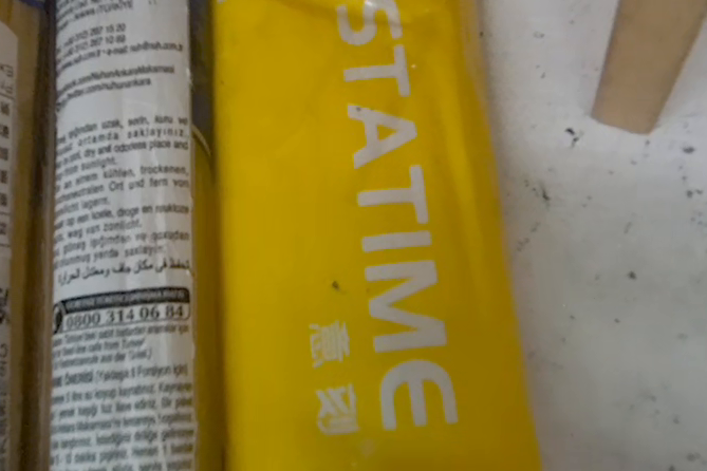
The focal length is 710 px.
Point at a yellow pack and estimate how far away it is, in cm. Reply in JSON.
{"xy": [371, 352], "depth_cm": 14.9}
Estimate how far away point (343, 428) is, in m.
0.147
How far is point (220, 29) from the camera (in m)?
0.186
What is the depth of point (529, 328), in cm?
17.4
